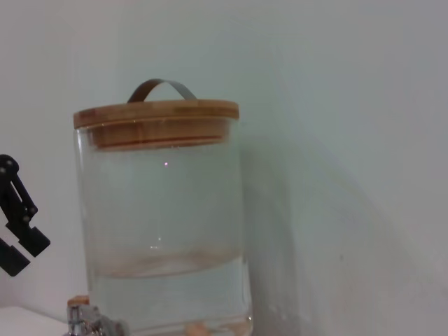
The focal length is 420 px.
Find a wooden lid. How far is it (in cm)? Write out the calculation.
Pixel: (137, 124)
Edge pixels: (73, 118), (238, 108)
Size in the image = sqrt((238 - 73)^2 + (118 - 108)^2) = 165 px
True size: about 14.0 cm
Distance = focal length * true size / size in the image = 420 * 14.0 / 165 = 35.6 cm
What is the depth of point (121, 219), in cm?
35.1
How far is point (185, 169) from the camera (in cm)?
35.5
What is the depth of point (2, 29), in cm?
80.5
